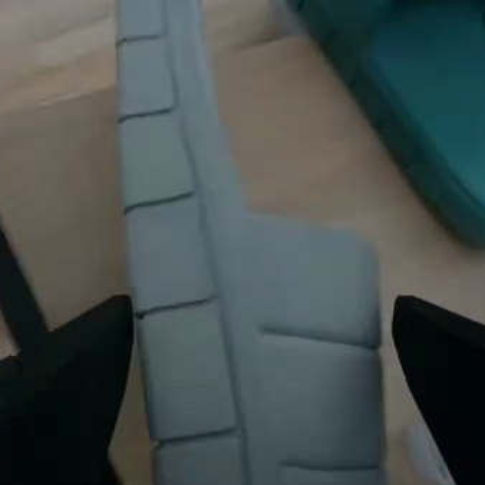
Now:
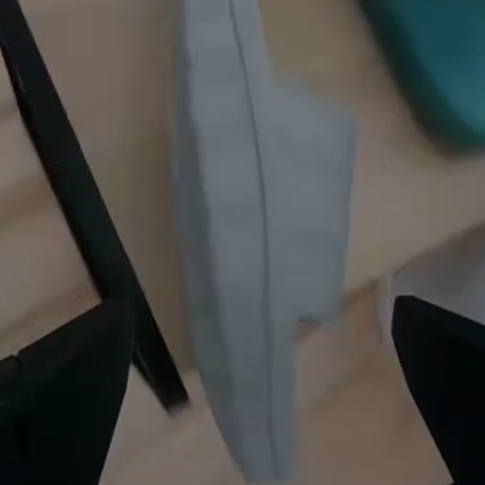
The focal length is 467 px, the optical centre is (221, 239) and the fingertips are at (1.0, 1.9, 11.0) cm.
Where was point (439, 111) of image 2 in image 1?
[462, 206]
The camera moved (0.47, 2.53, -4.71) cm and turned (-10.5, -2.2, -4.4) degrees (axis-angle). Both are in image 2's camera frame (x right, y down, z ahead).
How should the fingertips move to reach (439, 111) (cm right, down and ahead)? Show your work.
Same point in image 1: (462, 206)
Lens distortion: small
With the camera's turn undone = (462, 206) rotated by (10.5, 2.2, 4.4) degrees = (497, 137)
Disparity in x = 497 - 439 = 58 px
Pixels from centre = 497 - 221 = 276 px
Depth = (focal length * move right - pixels from centre * move ahead) / disparity = (467 * 0.47 - 276 * (-4.71)) / 58 = (219.49 - (-1299.96)) / 58 = 1519.45 / 58 = 26.2 cm
Right of the camera: about 12.4 cm
Down from the camera: about -7.3 cm
From the fingertips = (right, down, depth) - fingertips = (12.4, -7.3, 26.2) - (1.0, 1.9, 11.0) = (11.4, -9.2, 15.2) cm
Between the fingers? no
